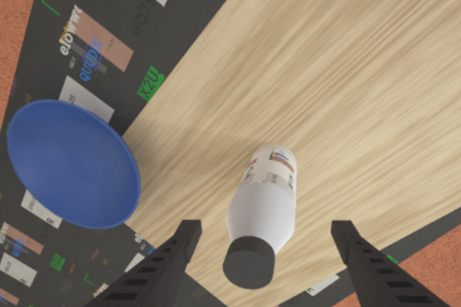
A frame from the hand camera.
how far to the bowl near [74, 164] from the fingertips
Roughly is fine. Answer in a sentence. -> The separation between the fingertips and the bowl near [74, 164] measures 310 millimetres.
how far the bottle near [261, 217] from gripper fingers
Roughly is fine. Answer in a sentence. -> The distance separating the bottle near [261, 217] from the fingertips is 35 millimetres.
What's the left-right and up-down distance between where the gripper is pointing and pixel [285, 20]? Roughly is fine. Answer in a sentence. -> To center pixel [285, 20] on the tool axis, the gripper moves 17 millimetres right and 122 millimetres up.
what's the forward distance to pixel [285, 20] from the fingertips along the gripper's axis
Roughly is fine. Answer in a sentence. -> In the gripper's forward direction, the gap from the tips to pixel [285, 20] measures 151 millimetres.
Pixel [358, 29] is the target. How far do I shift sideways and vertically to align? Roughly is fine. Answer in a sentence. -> For the TCP to aim directly at pixel [358, 29], the required in-plane correction is 80 millimetres right and 113 millimetres up.
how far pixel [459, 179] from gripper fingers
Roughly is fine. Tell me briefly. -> Distance from the fingertips to pixel [459, 179]: 248 millimetres.
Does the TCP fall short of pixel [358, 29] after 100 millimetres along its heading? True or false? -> true
